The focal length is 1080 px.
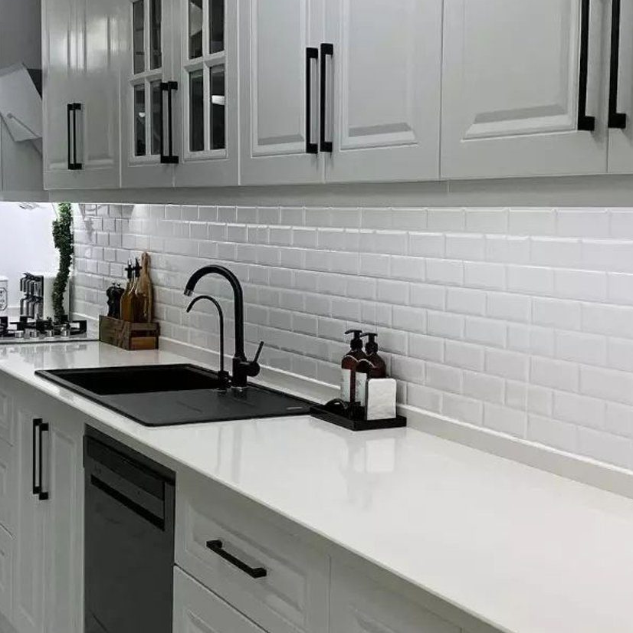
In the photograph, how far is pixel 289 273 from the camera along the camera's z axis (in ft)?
10.7

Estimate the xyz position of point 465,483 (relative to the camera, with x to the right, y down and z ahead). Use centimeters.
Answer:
(29, 33, 212)

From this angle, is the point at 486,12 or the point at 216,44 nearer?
the point at 486,12

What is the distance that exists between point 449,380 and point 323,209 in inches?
30.0

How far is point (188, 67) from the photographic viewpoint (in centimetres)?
297

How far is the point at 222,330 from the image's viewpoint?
3.23 meters

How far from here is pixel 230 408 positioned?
2.87m

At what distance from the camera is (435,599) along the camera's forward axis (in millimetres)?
1484

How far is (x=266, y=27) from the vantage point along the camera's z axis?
256 centimetres

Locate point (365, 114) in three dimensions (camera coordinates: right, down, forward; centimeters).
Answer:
(10, -41, 221)

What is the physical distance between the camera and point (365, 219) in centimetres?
289

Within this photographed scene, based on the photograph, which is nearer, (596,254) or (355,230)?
(596,254)

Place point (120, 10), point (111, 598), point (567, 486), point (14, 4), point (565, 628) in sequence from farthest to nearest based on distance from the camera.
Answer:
point (14, 4) > point (120, 10) > point (111, 598) > point (567, 486) > point (565, 628)

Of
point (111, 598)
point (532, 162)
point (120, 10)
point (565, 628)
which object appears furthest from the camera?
point (120, 10)

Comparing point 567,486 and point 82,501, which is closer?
point 567,486

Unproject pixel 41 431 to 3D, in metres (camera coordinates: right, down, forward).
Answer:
(-0.81, 0.34, 3.22)

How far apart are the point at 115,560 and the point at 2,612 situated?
48.3 inches

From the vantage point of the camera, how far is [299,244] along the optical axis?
320 centimetres

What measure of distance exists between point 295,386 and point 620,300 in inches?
52.1

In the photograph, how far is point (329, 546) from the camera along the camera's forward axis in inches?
68.7

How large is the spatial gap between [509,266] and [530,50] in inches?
27.6

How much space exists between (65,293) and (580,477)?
3311mm

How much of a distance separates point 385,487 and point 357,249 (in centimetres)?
98
